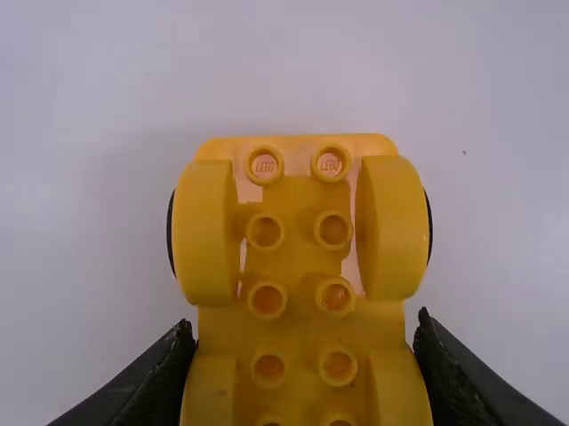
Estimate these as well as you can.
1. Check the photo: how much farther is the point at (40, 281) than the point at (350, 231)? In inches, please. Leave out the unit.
1.7
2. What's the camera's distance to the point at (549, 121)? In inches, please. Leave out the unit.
4.7
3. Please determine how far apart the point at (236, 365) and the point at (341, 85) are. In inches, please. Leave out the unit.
3.6
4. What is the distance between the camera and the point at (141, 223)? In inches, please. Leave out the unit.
4.8
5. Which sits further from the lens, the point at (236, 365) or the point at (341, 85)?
point at (341, 85)
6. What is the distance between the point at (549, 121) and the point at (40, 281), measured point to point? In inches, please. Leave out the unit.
7.5
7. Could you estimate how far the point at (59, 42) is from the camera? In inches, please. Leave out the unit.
4.6
